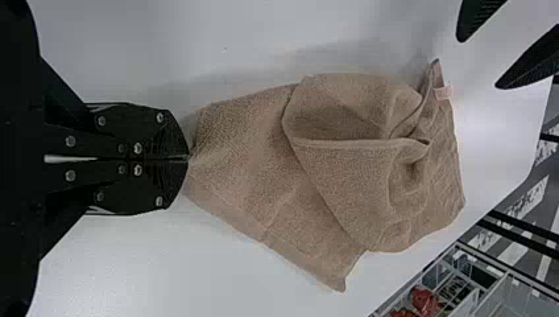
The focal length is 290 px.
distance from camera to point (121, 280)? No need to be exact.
9 inches
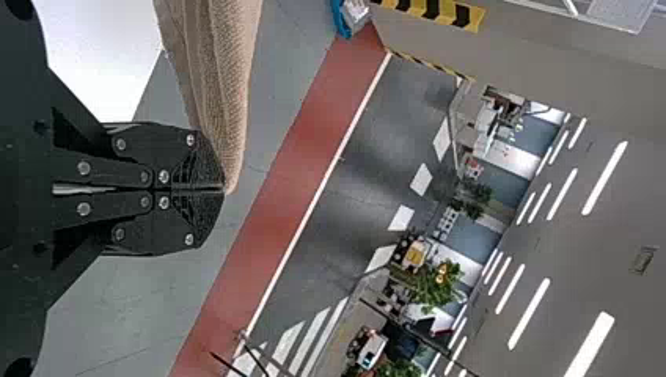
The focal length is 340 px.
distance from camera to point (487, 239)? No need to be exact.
512 inches
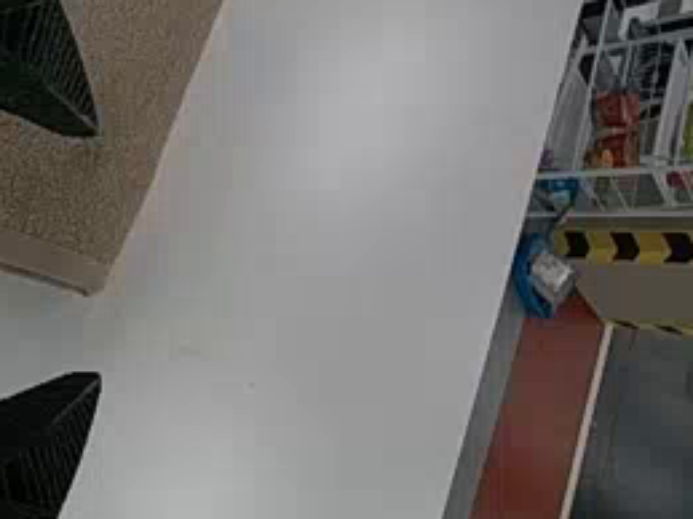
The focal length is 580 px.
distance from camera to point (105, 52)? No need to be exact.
11 inches
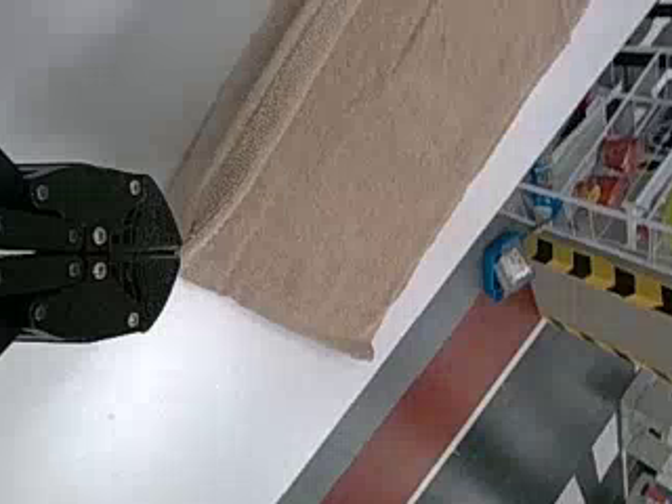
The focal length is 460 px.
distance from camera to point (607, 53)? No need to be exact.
21 inches
